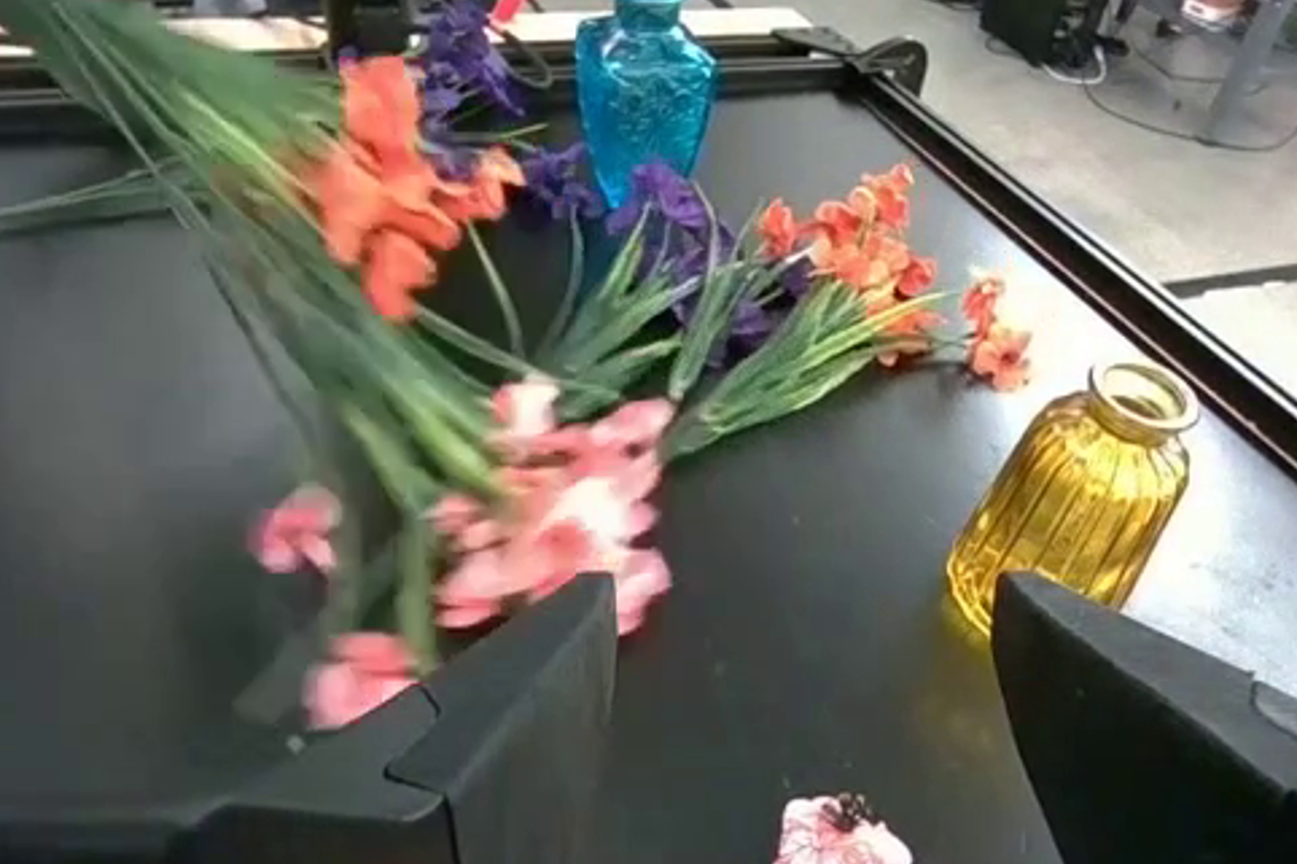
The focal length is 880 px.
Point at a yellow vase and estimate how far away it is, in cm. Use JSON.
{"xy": [1085, 491], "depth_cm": 27.8}
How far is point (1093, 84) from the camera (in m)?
3.299
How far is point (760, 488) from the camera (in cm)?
37.6
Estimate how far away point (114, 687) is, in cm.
27.4
